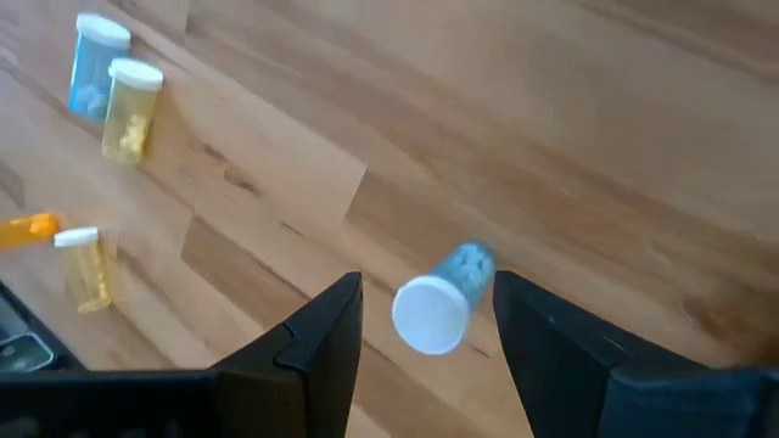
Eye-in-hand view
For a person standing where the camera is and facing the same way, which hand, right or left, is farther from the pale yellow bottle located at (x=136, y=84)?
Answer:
right
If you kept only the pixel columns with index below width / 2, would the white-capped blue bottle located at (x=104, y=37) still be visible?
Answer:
yes
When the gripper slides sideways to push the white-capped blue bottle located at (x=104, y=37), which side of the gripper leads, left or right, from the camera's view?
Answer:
left
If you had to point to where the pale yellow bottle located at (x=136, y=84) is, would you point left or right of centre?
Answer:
left
